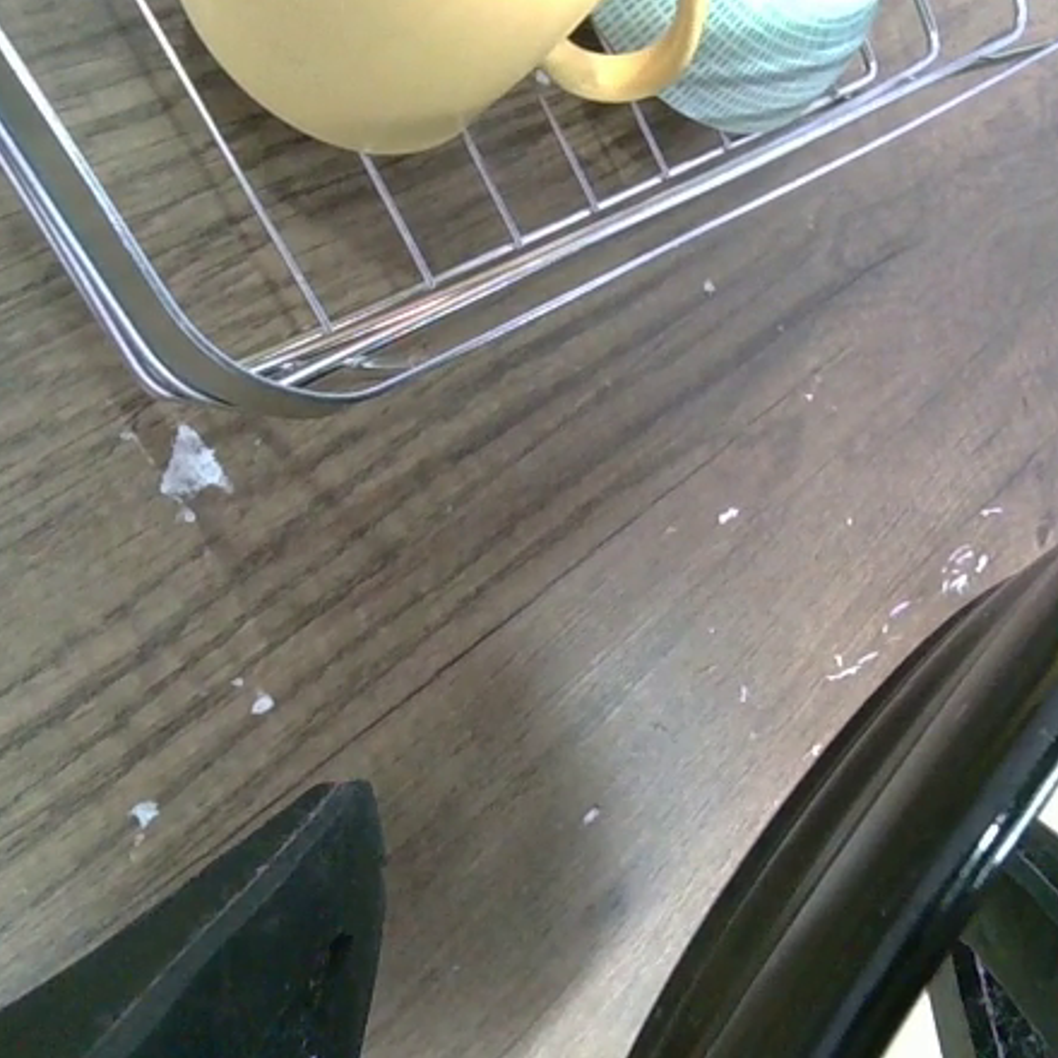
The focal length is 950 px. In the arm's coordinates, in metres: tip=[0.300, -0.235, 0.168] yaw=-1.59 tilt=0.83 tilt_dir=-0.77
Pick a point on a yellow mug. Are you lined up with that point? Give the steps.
Yellow mug: pixel (373, 25)
Where the gripper would land, going straight down: (648, 834)
Offset right in the image ~ -0.002 m
Offset up in the image ~ 0.136 m
Image right, in the arm's axes = (cos(yaw), sin(yaw)) = (cos(-1.59), sin(-1.59)) = (-0.019, -1.000)
Image up, in the arm's axes = (-sin(yaw), cos(yaw)) = (1.000, -0.019)
Move = offset right * image right + offset up * image up = -0.002 * (-0.019, -1.000) + 0.136 * (1.000, -0.019) = (0.136, -0.001) m
New position = tip + move = (0.300, -0.235) + (0.136, -0.001) = (0.436, -0.236) m
Length of the move = sqrt(0.136**2 + (-0.001)**2) = 0.136 m
Lined up (within 0.02 m)? 0.136 >= 0.02, so no
